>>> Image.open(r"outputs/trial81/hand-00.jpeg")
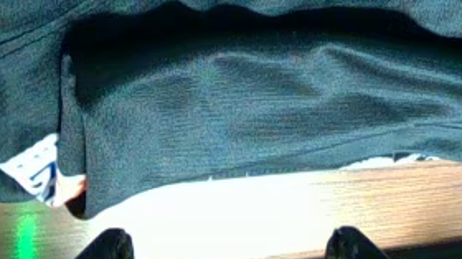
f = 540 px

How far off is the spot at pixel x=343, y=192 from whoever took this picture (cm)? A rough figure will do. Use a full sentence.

From the lens, the spot at pixel x=343, y=192 is about 26 cm away.

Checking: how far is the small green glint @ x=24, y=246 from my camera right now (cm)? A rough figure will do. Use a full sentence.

Relative to the camera, the small green glint @ x=24, y=246 sits at a depth of 25 cm.

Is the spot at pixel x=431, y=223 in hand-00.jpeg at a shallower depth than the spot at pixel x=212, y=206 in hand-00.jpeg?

No.

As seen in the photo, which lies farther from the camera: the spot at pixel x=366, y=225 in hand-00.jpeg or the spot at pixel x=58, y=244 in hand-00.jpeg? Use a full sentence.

Of the spot at pixel x=366, y=225 in hand-00.jpeg and the spot at pixel x=58, y=244 in hand-00.jpeg, the more remote from the camera is the spot at pixel x=366, y=225 in hand-00.jpeg.

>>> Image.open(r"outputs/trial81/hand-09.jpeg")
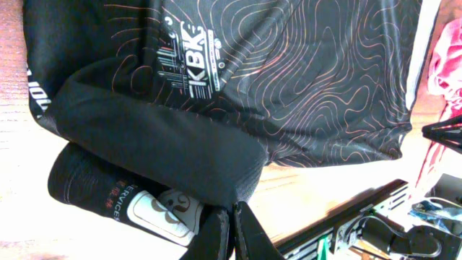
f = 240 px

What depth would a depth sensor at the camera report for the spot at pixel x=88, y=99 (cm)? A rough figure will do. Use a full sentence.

The distance from the camera to the spot at pixel x=88, y=99 is 15 cm.

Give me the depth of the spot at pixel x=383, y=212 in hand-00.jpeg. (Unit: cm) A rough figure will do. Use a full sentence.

As far as I can tell, the spot at pixel x=383, y=212 in hand-00.jpeg is 30 cm from the camera.

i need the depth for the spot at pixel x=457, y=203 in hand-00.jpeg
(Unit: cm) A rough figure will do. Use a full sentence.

Looking through the camera, the spot at pixel x=457, y=203 in hand-00.jpeg is about 31 cm away.

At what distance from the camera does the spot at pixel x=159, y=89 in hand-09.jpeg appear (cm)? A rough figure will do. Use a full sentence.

The distance between the lens and the spot at pixel x=159, y=89 in hand-09.jpeg is 22 cm.

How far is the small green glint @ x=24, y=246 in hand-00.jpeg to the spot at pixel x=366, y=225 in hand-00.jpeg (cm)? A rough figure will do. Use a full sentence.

The direct distance between the small green glint @ x=24, y=246 in hand-00.jpeg and the spot at pixel x=366, y=225 in hand-00.jpeg works out to 18 cm.

